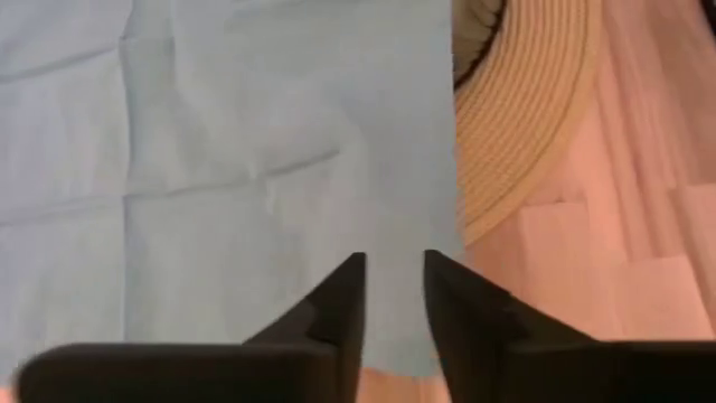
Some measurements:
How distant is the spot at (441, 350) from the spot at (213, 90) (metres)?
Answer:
Measured in 3D, the distance from the spot at (213, 90) to the spot at (441, 350) is 0.232 metres.
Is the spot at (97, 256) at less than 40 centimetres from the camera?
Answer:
yes
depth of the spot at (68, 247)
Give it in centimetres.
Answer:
The z-distance from the camera to the spot at (68, 247) is 24.2 centimetres.
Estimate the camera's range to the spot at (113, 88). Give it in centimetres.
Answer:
From where the picture was taken, the spot at (113, 88) is about 26.2 centimetres away.
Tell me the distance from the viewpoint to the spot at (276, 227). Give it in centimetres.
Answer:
The camera is separated from the spot at (276, 227) by 22.6 centimetres.
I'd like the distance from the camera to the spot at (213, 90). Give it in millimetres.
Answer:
In this image, the depth of the spot at (213, 90) is roughly 249 millimetres.
